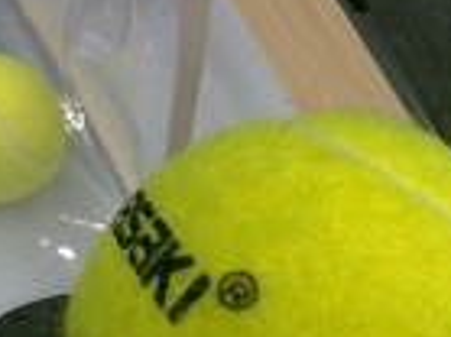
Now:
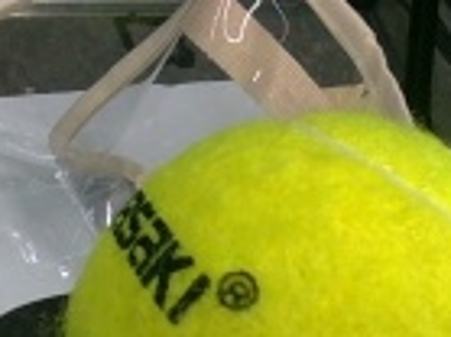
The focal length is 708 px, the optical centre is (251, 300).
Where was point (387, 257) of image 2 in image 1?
moved
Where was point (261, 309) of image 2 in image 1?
moved
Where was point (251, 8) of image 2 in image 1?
out of view
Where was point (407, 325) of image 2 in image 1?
moved
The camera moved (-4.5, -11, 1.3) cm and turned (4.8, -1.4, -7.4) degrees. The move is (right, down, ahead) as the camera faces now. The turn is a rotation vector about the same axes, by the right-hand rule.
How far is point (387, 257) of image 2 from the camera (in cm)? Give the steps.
Match in image 1: it moved, so can't triangulate
Depth ≈ 7.1 cm
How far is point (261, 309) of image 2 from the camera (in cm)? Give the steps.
Match in image 1: it moved, so can't triangulate
Depth ≈ 7.1 cm
